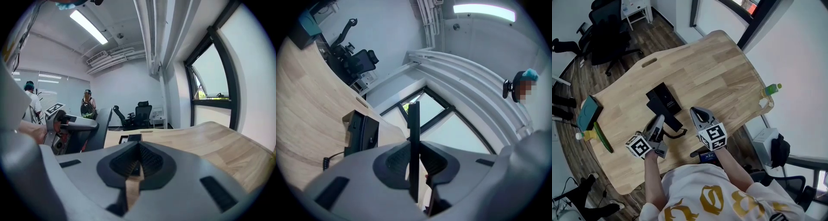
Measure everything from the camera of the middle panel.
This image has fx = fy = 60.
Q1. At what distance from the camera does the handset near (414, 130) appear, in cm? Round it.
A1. 10

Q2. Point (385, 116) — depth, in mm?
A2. 1511

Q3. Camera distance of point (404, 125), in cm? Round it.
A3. 127

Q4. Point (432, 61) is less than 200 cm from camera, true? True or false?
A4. True.

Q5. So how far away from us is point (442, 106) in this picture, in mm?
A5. 1258

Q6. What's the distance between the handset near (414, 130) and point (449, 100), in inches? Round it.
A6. 52

